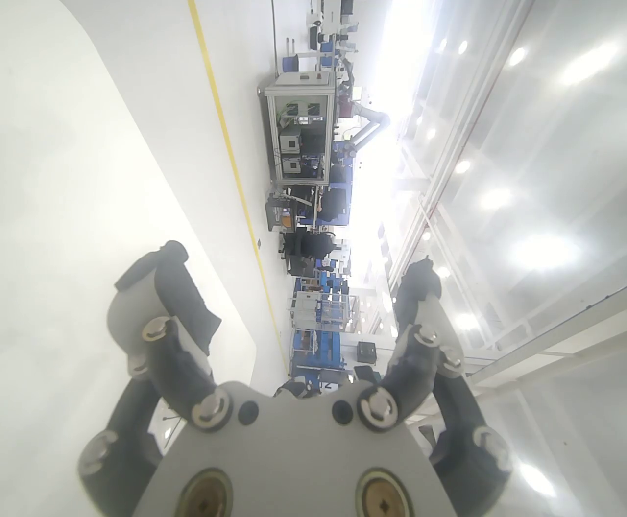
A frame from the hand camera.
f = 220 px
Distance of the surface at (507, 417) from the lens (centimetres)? 376.8 centimetres from the camera.
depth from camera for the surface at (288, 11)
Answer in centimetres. Depth: 355.2 centimetres.
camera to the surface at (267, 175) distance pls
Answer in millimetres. That's 3134 millimetres.
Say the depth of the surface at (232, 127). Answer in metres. Depth: 1.998 metres.
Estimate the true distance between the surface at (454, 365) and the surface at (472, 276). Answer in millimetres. That's roughly 5662 millimetres.
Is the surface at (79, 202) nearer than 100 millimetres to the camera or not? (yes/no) No
